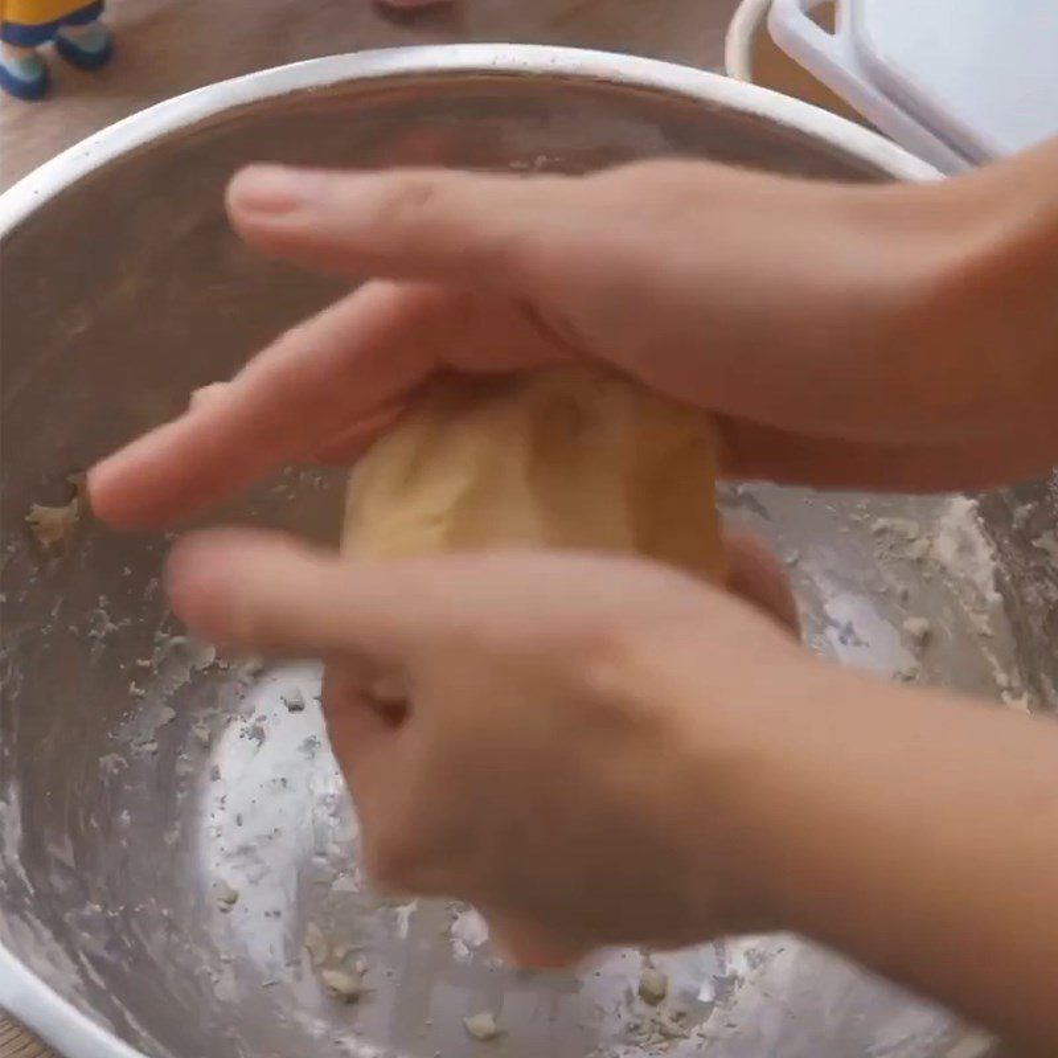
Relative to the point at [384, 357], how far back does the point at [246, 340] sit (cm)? The point at [246, 340] sits 12.0cm further back.
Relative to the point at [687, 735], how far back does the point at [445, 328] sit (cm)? The point at [445, 328] sits 10.3cm further back.
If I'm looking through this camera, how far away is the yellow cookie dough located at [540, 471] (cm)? About 40.3cm.
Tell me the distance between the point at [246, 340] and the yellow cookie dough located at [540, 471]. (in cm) The distance is about 14.9cm.
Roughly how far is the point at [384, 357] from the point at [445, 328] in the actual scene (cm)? approx 1.3cm
